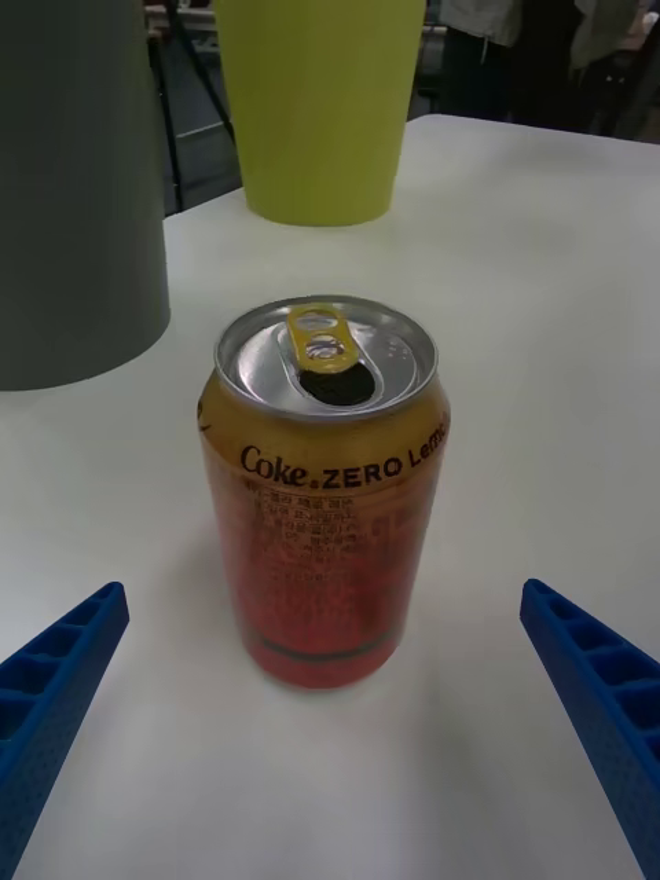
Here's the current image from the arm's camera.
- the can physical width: 6.2 cm
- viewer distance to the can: 12.6 cm
